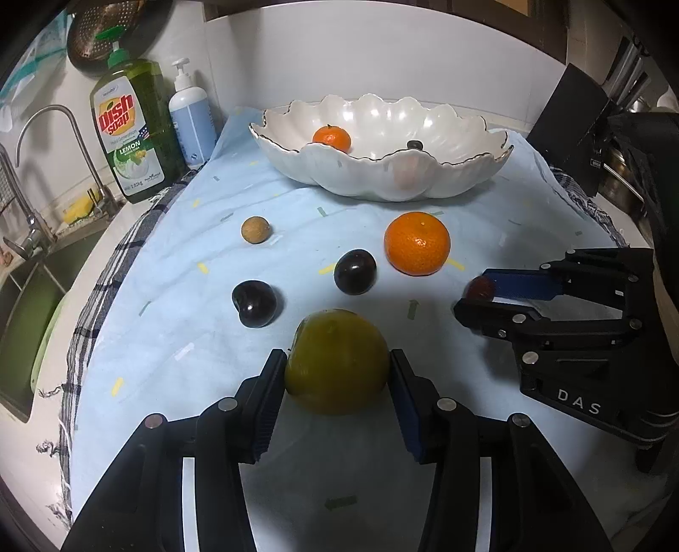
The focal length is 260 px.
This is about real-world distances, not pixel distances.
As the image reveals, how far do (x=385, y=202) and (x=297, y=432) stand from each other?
200 millimetres

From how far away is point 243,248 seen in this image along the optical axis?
0.649ft

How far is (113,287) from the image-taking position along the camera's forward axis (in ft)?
0.59

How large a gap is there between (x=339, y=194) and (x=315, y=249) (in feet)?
0.20

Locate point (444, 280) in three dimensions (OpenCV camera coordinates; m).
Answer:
(0.074, -0.006, 0.169)

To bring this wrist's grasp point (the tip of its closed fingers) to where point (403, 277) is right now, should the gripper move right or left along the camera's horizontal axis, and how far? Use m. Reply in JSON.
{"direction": "right", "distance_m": 0.046}

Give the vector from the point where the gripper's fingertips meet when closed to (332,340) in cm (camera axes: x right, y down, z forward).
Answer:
(-0.1, -1.5, -3.4)

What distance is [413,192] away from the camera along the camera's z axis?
0.19 meters

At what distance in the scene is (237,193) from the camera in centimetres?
25.7

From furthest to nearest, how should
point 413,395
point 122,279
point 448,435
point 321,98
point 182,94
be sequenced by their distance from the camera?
point 321,98, point 182,94, point 122,279, point 413,395, point 448,435

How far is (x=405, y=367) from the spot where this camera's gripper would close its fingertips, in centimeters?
4.2

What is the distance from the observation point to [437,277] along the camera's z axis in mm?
171

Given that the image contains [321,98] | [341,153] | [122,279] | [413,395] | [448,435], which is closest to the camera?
[448,435]

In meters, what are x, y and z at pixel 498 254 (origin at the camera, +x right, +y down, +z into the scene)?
(0.132, -0.028, 0.183)

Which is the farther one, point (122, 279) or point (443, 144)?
point (443, 144)

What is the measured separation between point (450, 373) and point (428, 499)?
69 mm

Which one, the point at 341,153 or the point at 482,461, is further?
the point at 341,153

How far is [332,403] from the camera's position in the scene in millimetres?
93

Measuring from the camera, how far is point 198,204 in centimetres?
25.0

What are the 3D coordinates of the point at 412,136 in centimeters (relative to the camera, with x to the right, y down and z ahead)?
(10.9, -22.0, 31.9)

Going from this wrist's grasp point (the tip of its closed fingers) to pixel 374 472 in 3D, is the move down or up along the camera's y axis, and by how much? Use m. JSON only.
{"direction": "down", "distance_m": 0.050}

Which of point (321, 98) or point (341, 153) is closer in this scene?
point (341, 153)

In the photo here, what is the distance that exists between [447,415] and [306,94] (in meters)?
0.44

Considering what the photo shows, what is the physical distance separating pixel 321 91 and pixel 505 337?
16.33 inches

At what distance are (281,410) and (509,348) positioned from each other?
13.7 centimetres

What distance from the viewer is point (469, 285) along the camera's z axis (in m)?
0.15

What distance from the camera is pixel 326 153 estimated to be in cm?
16.3
